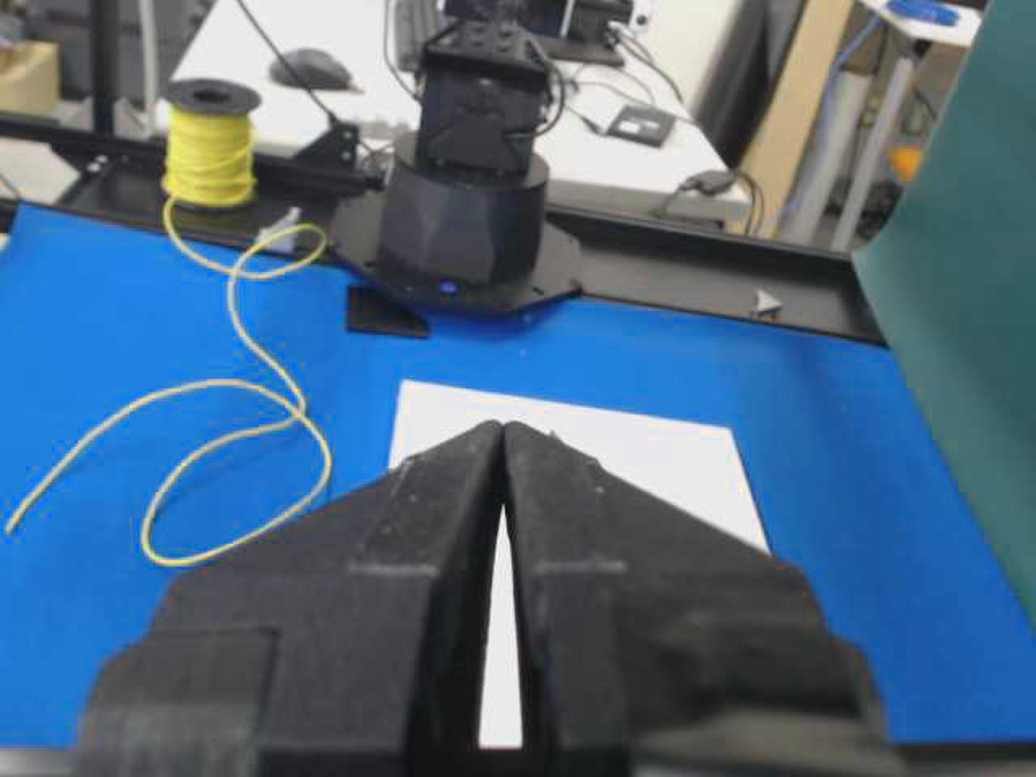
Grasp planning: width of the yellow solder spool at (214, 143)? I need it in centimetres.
approximately 6.3 cm
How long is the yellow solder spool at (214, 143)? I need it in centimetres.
approximately 9.9 cm
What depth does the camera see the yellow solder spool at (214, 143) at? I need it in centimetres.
approximately 78.8 cm
